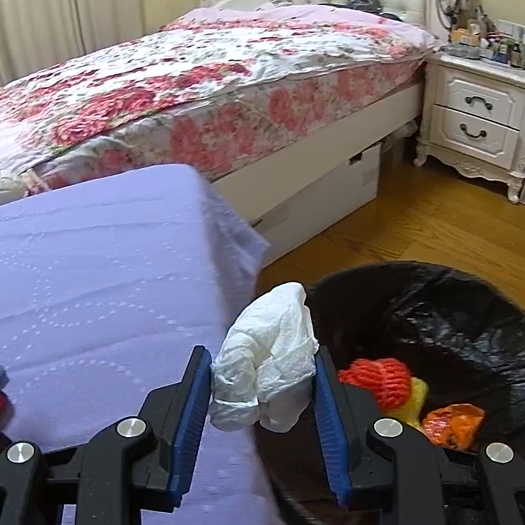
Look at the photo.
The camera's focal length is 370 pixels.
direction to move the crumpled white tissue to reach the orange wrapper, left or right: right
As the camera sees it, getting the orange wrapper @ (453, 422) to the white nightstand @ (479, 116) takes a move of 736 mm right, 765 mm up and 994 mm forward.
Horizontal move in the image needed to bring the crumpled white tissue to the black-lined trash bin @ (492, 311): right.
